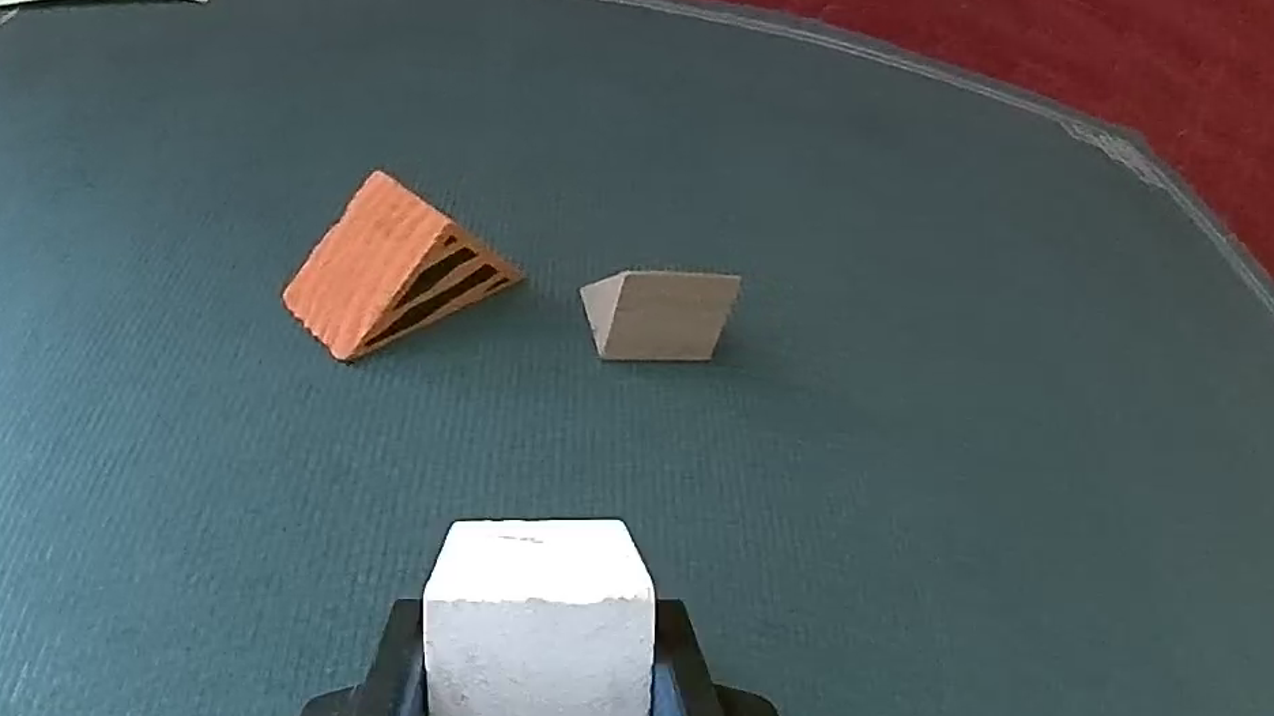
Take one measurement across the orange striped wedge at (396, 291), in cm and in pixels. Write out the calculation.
True size ~ 4.1 cm
Opposite edges: (345, 361), (451, 218)
Size in the image = sqrt((451 - 345)**2 + (361 - 218)**2) = 178 px
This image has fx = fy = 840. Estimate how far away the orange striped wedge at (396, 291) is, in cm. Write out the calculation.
Depth = focal length * true size / size in the image = 840 * 4.1 / 178 = 19.3 cm
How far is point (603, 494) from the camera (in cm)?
17.9
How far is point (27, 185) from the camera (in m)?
0.229
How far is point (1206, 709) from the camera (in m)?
0.154
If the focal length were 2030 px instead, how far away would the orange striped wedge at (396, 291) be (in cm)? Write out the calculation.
Depth = focal length * true size / size in the image = 2030 * 4.1 / 178 = 46.8 cm
